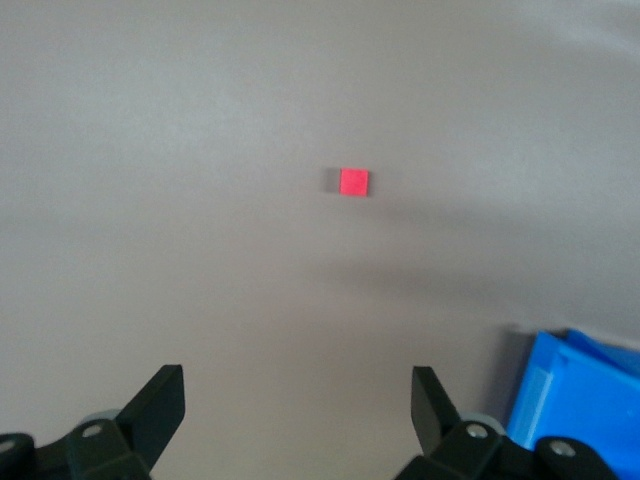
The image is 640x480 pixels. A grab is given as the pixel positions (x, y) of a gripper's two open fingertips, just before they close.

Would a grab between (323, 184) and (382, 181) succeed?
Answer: Yes

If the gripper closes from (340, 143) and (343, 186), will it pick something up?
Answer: No

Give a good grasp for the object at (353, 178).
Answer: [[333, 181], [372, 182]]

